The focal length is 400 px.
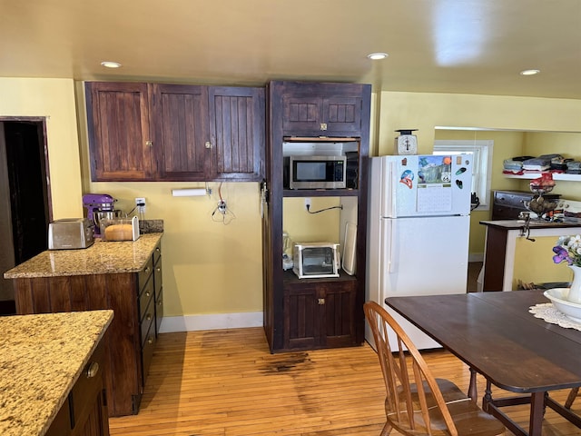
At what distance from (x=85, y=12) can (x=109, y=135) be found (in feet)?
4.60

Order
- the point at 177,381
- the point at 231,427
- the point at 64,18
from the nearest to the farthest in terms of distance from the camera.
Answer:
the point at 64,18
the point at 231,427
the point at 177,381

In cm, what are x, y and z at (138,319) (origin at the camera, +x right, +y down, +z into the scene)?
(-94, 63, 250)

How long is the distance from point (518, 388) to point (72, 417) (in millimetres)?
1453

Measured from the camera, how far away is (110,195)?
3424 mm

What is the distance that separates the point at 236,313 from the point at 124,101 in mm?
2105

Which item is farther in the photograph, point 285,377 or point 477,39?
point 285,377

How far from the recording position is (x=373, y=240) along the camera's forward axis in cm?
334

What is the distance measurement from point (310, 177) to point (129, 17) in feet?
5.84

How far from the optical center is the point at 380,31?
2.10 m

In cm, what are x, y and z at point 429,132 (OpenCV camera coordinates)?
(128, -79, 372)

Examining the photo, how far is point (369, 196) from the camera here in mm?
3359

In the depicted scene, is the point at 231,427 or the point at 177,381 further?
the point at 177,381

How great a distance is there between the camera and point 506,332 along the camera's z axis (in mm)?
1840

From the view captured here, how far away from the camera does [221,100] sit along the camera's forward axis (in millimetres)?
3232

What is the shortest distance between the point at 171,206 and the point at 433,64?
2.41m

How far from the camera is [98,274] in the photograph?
2.38 m

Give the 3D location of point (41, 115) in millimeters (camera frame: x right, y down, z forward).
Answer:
(-1956, -802, 3168)

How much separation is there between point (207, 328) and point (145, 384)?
100 centimetres

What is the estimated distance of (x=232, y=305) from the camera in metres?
3.86

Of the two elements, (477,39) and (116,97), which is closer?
(477,39)

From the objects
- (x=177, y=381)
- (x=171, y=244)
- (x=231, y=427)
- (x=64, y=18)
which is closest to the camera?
(x=64, y=18)

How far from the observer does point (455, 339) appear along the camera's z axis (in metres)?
1.77
